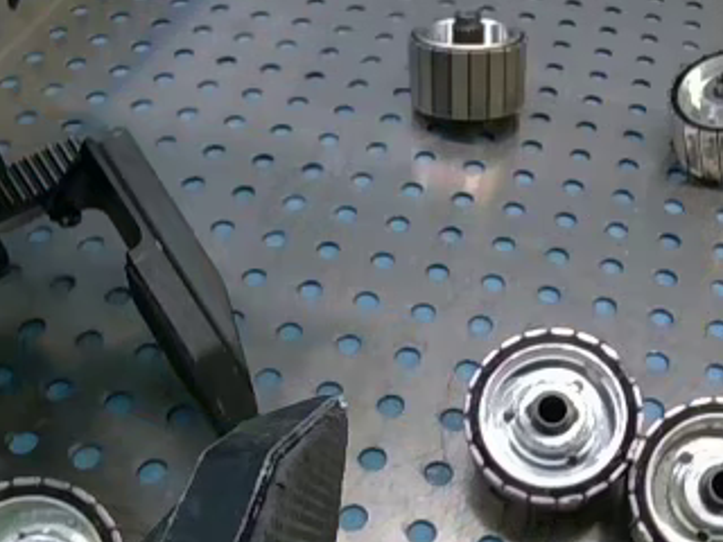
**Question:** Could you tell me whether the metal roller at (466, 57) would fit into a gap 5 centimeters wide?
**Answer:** Yes.

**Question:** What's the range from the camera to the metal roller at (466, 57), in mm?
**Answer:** 265 millimeters.

